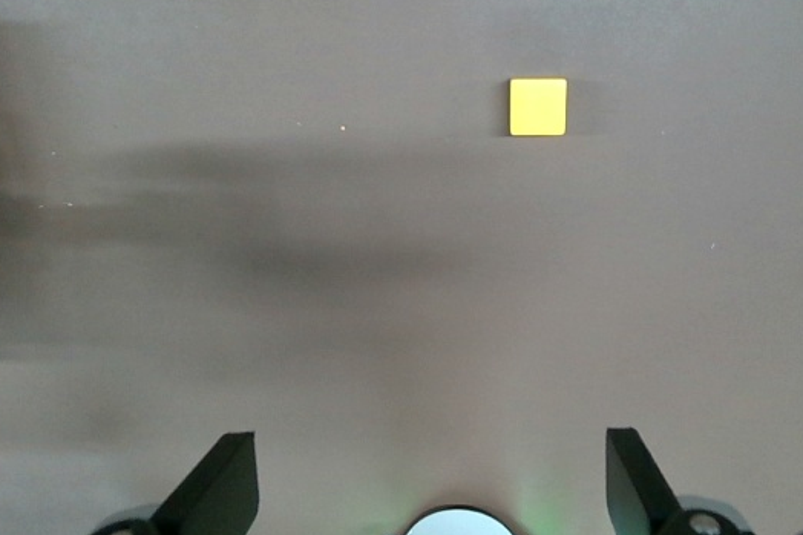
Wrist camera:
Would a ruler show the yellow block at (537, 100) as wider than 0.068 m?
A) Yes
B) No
B
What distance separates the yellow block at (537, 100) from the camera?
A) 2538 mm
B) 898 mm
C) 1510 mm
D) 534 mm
D
